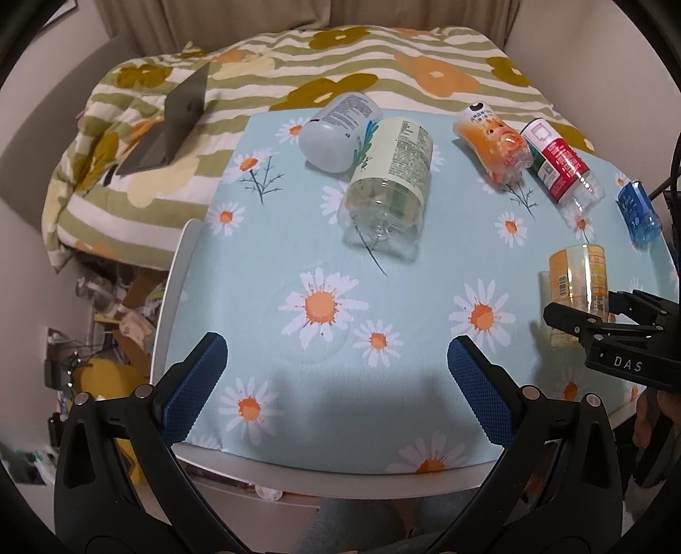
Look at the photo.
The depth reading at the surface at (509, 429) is two inches.
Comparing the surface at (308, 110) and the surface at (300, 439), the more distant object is the surface at (308, 110).
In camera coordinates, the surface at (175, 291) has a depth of seven inches.
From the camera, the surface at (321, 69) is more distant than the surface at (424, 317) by twenty inches.
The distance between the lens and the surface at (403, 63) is twenty-five inches.
